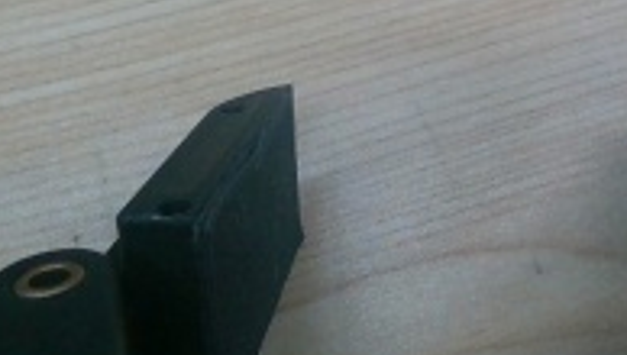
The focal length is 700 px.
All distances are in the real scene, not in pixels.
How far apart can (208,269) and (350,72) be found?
0.060 meters

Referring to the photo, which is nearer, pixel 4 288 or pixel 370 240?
pixel 4 288

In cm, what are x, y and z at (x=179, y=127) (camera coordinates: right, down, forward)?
(-2.2, -0.9, 12.4)

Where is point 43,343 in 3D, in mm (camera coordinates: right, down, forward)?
(-22, 14, 66)

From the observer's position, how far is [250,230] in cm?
8.3

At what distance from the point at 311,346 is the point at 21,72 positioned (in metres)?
0.072

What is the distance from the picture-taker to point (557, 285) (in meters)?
0.103

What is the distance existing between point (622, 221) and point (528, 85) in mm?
28

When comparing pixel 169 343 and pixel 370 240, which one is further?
pixel 370 240

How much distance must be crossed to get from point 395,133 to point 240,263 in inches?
1.79

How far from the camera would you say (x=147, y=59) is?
130mm

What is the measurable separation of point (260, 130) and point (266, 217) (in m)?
0.011

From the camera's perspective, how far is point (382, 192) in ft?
0.372

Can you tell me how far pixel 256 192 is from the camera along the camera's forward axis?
84mm

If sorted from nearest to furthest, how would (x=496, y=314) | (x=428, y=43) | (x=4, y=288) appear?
(x=4, y=288) → (x=496, y=314) → (x=428, y=43)

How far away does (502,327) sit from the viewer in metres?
0.102

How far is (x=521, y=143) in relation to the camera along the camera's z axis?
0.370 ft

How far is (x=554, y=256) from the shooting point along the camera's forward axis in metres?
0.105

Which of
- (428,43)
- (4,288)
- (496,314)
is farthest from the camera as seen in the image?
(428,43)

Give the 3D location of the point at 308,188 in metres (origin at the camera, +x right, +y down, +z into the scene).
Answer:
(0.000, 0.002, 0.116)

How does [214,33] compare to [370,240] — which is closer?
[370,240]

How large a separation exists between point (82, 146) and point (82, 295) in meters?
0.059

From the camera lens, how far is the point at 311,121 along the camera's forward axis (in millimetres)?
120
